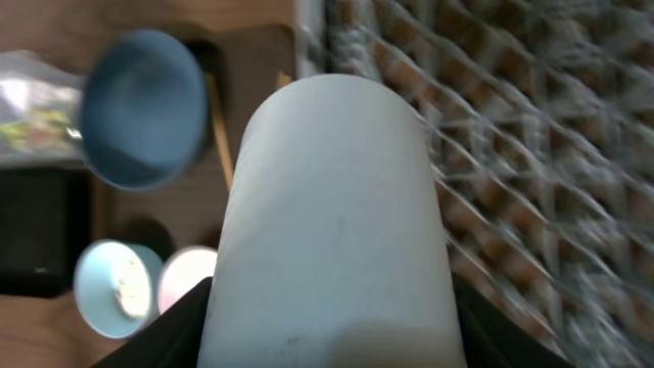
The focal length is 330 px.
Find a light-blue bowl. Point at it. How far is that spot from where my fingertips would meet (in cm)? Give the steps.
Where the fingertips would meet: pixel (323, 304), depth ~ 9.5 cm
Light-blue bowl: pixel (144, 102), depth ~ 47.0 cm
Ahead = object depth - fingertip depth = 47.0 - 9.5 = 37.5 cm
Right of the fingertips ~ -25.5 cm
Down from the fingertips ~ -14.8 cm
Distance = sqrt(ahead**2 + right**2 + down**2) = sqrt(37.5**2 + (-25.5)**2 + (-14.8)**2) = 47.7 cm
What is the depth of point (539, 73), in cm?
32.7
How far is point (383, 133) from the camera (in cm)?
9.2
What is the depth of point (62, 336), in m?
0.505
